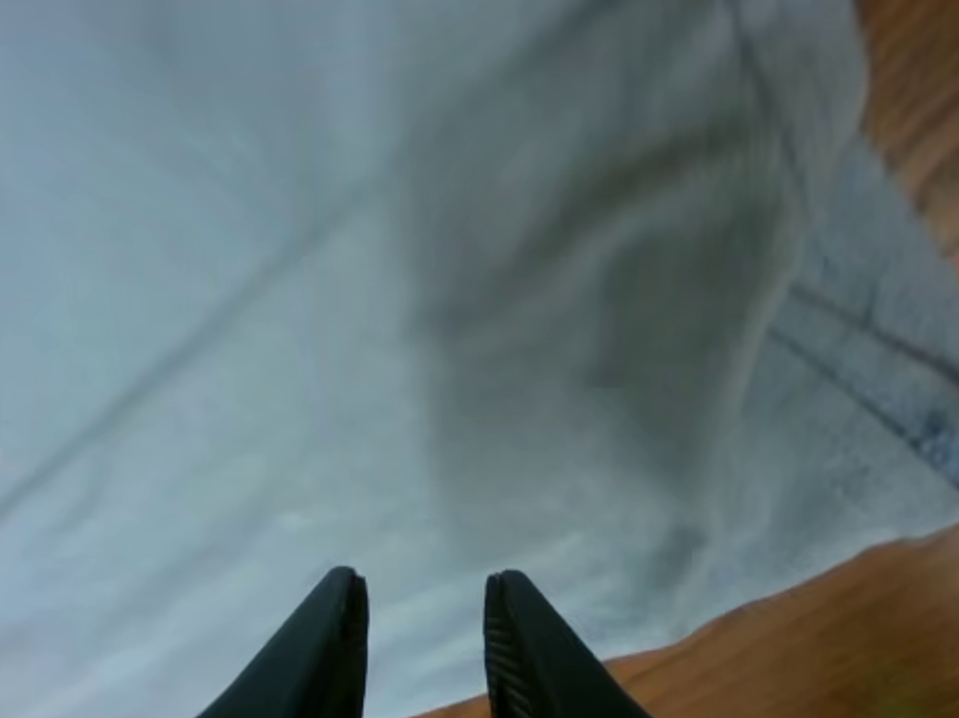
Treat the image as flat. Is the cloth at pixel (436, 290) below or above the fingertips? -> above
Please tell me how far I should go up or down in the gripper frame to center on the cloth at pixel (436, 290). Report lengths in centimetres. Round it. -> up by 3 centimeters
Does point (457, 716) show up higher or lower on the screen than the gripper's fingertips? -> lower
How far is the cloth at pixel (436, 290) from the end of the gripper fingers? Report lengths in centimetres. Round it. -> 7 centimeters
